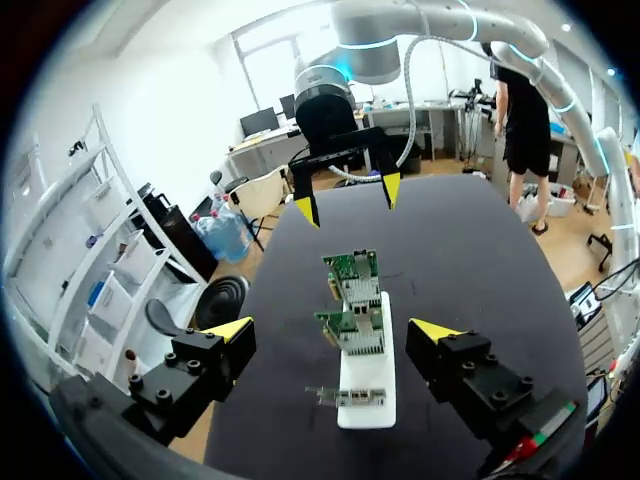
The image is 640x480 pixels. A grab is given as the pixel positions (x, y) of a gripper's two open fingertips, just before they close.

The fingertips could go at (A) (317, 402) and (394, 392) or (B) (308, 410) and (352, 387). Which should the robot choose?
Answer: A

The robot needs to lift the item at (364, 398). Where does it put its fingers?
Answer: [[355, 381], [355, 416]]

